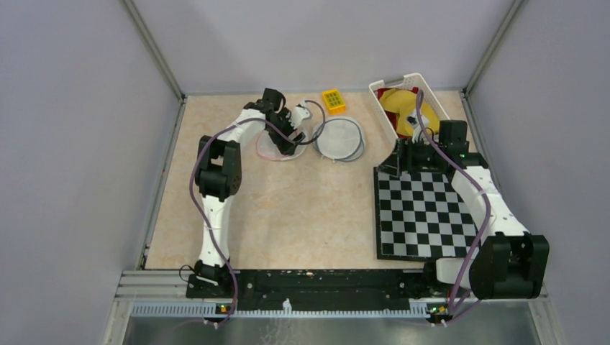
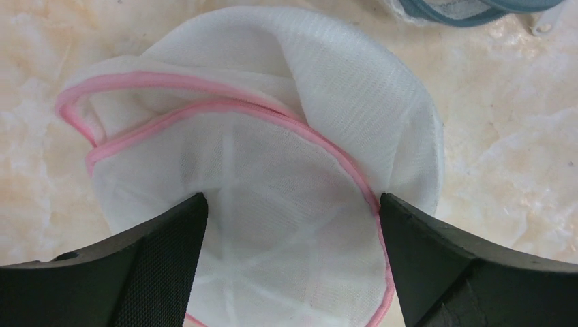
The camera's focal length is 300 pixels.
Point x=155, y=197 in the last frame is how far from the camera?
15.2 cm
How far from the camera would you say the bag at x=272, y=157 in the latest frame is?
14.5 cm
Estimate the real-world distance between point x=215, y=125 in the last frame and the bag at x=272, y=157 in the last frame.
3.2 cm
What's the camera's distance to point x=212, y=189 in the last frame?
15.0 cm
